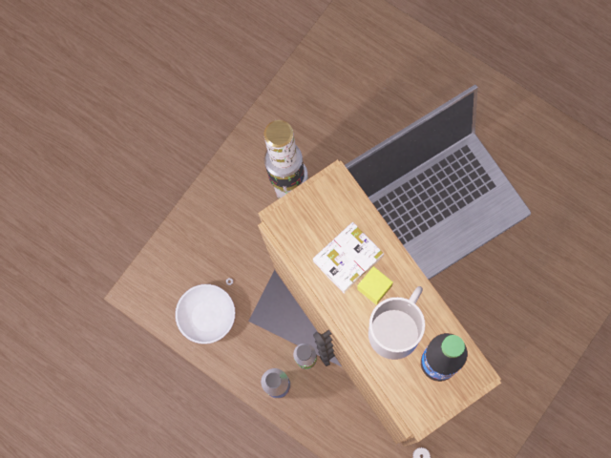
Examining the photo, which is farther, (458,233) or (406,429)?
(458,233)

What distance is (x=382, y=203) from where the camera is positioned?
2064 mm

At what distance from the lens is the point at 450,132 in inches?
79.37

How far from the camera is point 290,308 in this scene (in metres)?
2.032

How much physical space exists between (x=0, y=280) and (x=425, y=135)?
1.466m

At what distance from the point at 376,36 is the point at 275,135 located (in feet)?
1.759

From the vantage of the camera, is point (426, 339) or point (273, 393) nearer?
point (426, 339)

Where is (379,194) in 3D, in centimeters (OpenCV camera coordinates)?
(15.8, -7.4, 207.0)

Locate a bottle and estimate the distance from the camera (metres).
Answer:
(276, 383), 1.874 metres

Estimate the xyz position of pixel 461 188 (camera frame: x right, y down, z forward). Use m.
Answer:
(0.332, -0.086, 2.065)

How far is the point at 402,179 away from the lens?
2076 mm

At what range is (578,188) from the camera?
2066 millimetres

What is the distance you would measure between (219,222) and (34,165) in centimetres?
105.0

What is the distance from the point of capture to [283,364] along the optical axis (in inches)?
78.99

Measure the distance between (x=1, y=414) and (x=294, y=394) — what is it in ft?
3.723

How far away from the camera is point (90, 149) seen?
9.559 ft

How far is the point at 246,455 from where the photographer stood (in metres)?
2.681

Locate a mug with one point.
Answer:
[396, 326]
